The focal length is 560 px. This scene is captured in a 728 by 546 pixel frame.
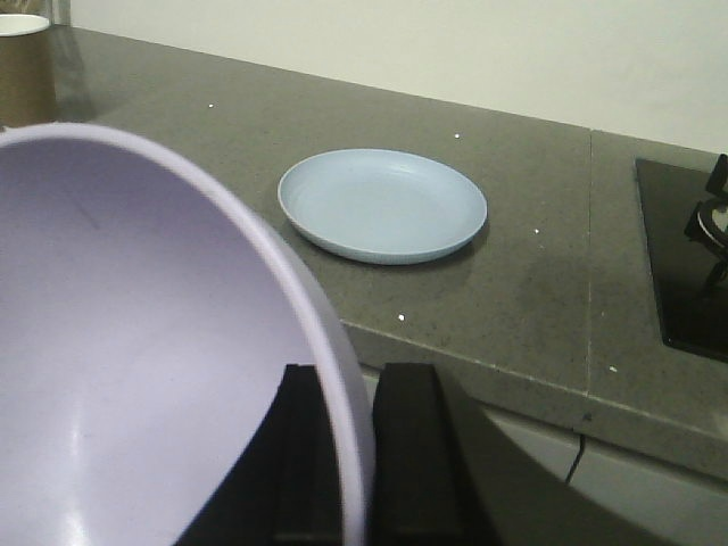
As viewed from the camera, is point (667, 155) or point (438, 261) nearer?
point (438, 261)

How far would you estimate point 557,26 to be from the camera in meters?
0.857

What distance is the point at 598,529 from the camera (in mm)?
64

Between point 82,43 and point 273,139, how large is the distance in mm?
540

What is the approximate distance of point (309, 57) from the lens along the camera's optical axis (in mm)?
1014

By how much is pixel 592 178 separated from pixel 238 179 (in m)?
0.459

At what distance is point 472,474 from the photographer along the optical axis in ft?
0.242

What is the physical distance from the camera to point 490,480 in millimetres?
73

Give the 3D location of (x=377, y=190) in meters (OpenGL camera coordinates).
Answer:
(0.016, 0.073, -0.646)

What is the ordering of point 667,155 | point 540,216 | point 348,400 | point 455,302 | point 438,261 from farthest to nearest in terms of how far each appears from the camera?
point 667,155 → point 540,216 → point 438,261 → point 455,302 → point 348,400

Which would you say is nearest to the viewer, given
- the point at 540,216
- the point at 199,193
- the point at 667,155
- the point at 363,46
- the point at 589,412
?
the point at 199,193

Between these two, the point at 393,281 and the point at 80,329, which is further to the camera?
the point at 393,281

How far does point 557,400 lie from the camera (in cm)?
44.4

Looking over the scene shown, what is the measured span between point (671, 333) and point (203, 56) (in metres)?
0.906

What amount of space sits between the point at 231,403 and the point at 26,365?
55mm

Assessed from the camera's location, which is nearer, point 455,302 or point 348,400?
point 348,400

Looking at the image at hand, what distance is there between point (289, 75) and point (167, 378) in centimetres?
92.7

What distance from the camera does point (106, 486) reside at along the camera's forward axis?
0.495ft

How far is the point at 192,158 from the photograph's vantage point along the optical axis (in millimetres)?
701

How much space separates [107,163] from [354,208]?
50.2 centimetres

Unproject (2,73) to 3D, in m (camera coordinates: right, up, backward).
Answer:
(-0.412, 0.207, -0.646)

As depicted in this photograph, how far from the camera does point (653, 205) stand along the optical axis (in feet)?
2.273

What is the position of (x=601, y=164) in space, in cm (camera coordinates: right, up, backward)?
(33.2, 12.5, -79.0)
